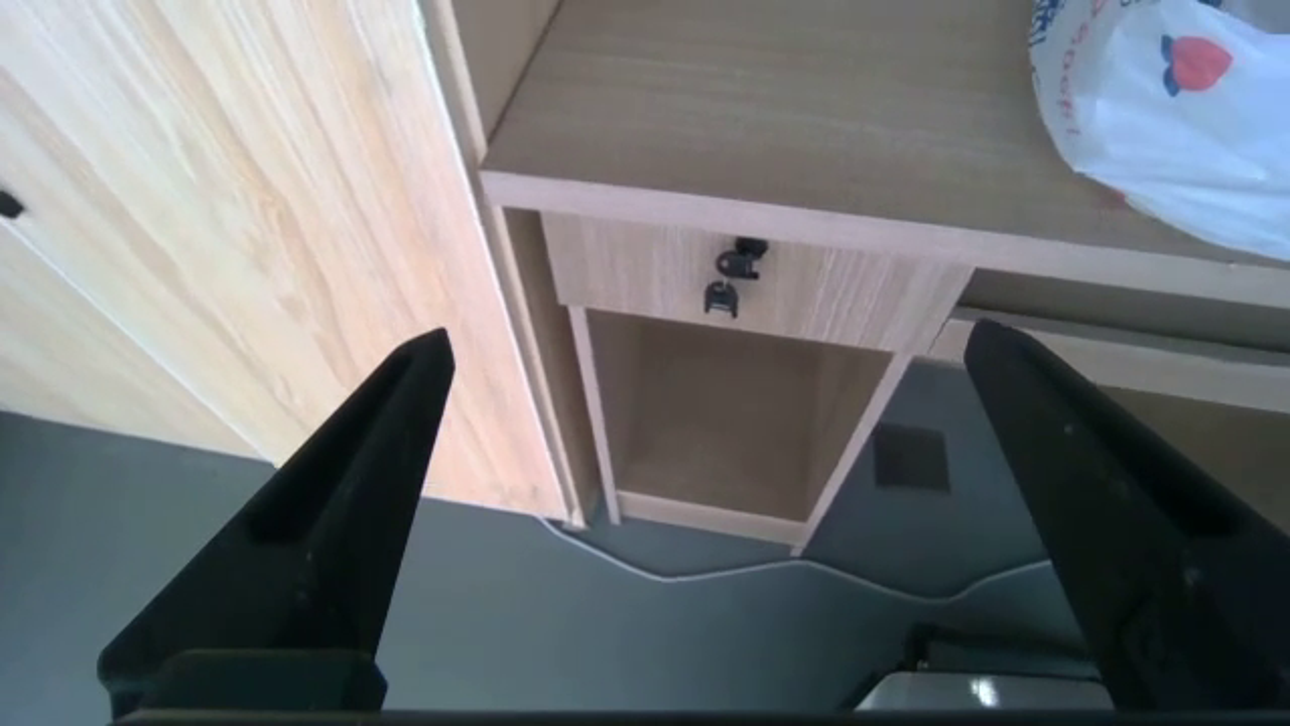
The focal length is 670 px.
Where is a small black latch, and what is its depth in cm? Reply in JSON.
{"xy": [718, 295], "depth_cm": 47.0}
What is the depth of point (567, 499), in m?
0.928
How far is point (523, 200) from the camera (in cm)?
43.8
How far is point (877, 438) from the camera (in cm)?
112.9
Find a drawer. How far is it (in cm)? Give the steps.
Location: (831, 295)
Opposite edges: (551, 257), (951, 312)
Apparent size = √((951 - 551)² + (312 - 257)²) = 404 px
True size ≈ 29.4 cm
Distance = focal length × true size / apparent size = 670 × 29.4 / 404 = 48.8 cm
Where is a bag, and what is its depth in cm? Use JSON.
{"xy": [1157, 71], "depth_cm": 31.8}
